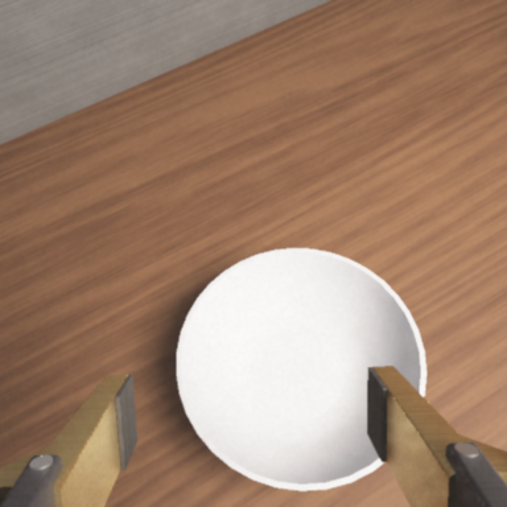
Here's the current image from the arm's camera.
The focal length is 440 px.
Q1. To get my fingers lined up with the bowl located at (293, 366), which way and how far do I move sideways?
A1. For the bowl located at (293, 366): 0.037 metres right.

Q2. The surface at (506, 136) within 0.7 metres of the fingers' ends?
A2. Yes.

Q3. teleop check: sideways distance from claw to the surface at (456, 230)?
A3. Best guess: 0.189 metres right.

